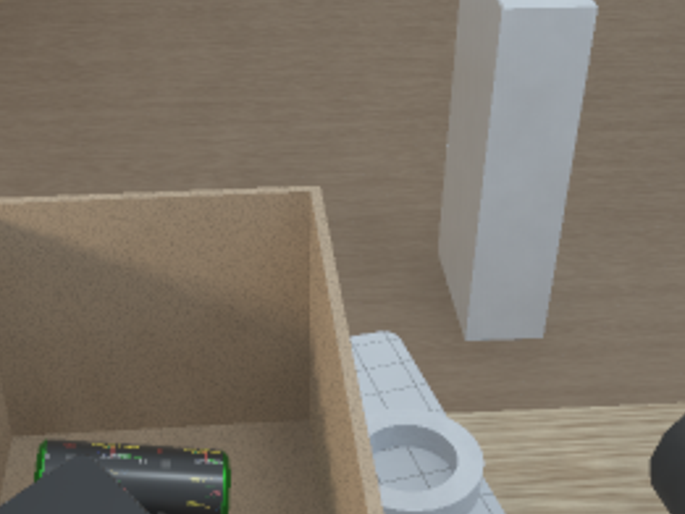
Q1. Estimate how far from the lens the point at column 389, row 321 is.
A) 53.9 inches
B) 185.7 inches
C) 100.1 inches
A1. C)

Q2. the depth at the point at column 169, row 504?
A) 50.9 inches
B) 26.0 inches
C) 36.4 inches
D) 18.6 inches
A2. B)

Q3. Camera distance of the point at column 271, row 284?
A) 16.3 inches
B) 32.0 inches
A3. B)

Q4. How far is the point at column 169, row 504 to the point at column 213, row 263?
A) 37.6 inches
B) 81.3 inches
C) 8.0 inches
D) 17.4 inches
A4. C)

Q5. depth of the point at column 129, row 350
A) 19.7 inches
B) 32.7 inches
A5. B)

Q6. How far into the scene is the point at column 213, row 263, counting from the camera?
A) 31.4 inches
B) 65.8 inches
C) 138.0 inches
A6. A)

